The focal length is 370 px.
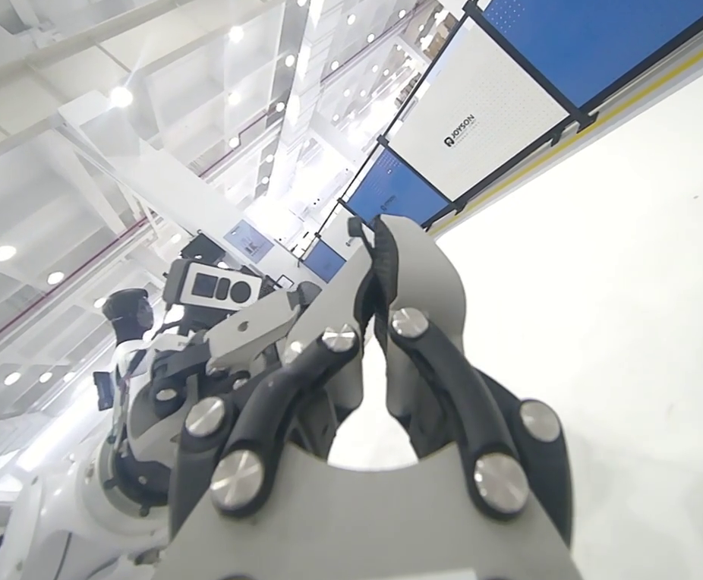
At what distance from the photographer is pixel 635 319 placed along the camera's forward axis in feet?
0.731

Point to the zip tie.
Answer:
(354,234)

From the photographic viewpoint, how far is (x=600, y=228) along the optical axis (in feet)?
1.022

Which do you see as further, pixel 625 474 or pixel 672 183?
pixel 672 183

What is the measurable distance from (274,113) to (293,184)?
181.4 centimetres

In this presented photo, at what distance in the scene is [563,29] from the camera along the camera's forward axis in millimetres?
1713

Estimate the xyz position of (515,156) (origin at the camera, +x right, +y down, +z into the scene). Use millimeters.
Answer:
(1355, -1091, 2540)

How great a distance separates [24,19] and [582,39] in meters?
6.892

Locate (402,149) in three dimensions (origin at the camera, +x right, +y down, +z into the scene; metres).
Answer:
(0.524, -1.347, 3.065)

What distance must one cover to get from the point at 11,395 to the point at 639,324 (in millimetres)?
10358

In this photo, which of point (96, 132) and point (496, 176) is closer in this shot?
point (496, 176)

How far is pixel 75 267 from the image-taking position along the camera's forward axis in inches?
289.48

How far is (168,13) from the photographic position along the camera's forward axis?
5321 mm

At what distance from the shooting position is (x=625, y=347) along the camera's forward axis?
21.8 cm

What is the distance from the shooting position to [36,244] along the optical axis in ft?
21.319

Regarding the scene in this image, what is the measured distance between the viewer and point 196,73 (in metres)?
6.202

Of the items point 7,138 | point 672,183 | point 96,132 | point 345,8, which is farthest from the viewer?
point 345,8

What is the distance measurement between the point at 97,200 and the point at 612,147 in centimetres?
818.3
